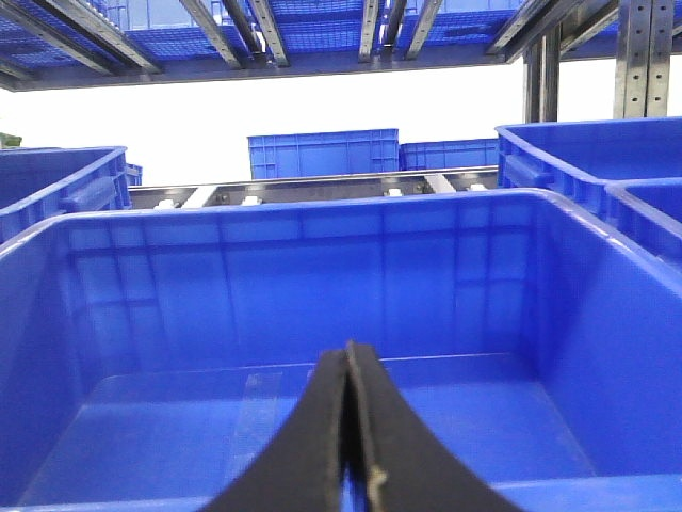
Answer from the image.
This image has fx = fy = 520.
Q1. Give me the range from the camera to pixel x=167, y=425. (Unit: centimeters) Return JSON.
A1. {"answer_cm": 42.4}

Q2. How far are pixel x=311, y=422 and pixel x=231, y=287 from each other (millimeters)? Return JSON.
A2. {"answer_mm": 383}

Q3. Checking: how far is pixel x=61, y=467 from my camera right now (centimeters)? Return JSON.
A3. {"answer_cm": 38.6}

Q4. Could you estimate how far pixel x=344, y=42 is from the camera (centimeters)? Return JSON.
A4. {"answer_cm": 174.0}

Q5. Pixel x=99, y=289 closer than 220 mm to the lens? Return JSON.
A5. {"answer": false}

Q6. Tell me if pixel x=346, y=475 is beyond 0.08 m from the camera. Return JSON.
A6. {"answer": true}

